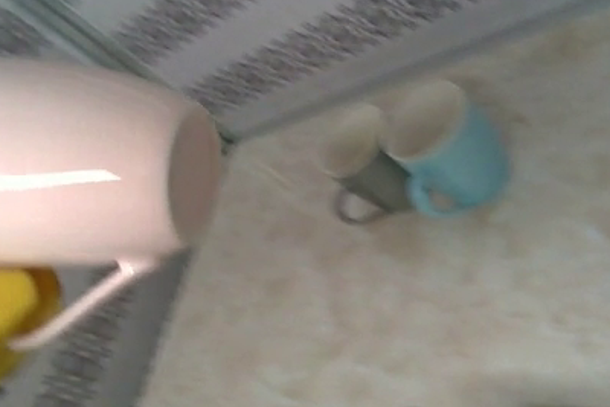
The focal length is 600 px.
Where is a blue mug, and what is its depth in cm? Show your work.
Position in the image: (441, 136)
Edge pixels: (415, 88), (474, 207)
Size in pixels = √((474 − 415)² + (207 − 88)²) = 133 px
True size ≈ 12.1 cm
Distance from the camera = focal length × true size / size in pixels = 600 × 12.1 / 133 = 54.6 cm
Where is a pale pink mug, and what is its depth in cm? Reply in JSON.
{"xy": [6, 162], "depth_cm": 19.6}
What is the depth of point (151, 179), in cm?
19.9
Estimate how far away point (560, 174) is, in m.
0.53
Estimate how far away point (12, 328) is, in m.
0.23
